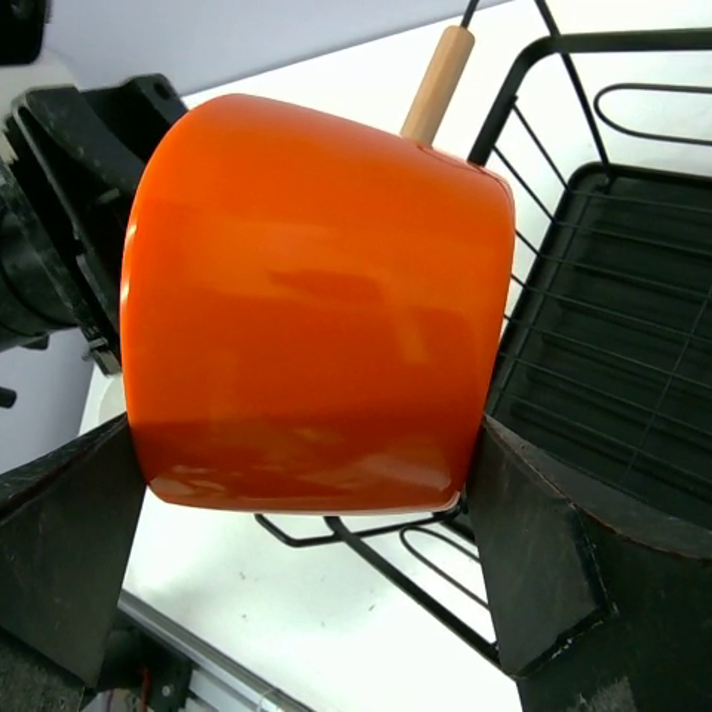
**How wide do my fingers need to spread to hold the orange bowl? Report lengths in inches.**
3.0 inches

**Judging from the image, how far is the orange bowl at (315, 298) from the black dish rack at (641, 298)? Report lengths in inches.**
14.5 inches

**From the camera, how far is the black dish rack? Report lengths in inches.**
16.0 inches

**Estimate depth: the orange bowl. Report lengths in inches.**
4.5 inches

